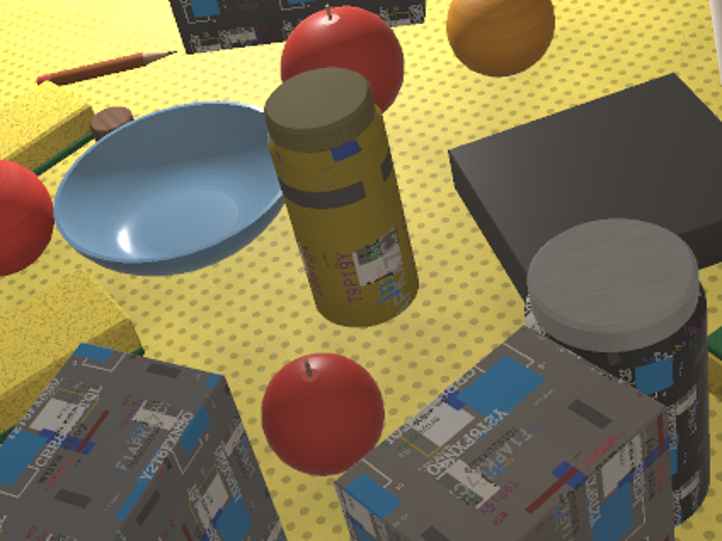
**Depth of the surface at (x=356, y=62) from the viewer?**
Relative to the camera, the surface at (x=356, y=62) sits at a depth of 82.4 centimeters.

**For this image, determine the depth of the sponge at (x=34, y=349).**
Looking through the camera, the sponge at (x=34, y=349) is about 72.5 centimeters away.

**What's the camera depth reading for the surface at (x=213, y=441)?**
The depth of the surface at (x=213, y=441) is 47.4 centimeters.

**I need to know which of the surface at (x=125, y=206) and the surface at (x=331, y=429) is farther from the camera.**
Of the surface at (x=125, y=206) and the surface at (x=331, y=429), the one farther from the camera is the surface at (x=125, y=206).

**How far into the scene is the surface at (x=120, y=169), counting from the camera?**
The distance from the camera to the surface at (x=120, y=169) is 85.7 centimeters.

**Compare the surface at (x=263, y=332) with the surface at (x=257, y=17): which one is closer to the camera?**
Of the two, the surface at (x=263, y=332) and the surface at (x=257, y=17), the one nearest the camera is the surface at (x=263, y=332).

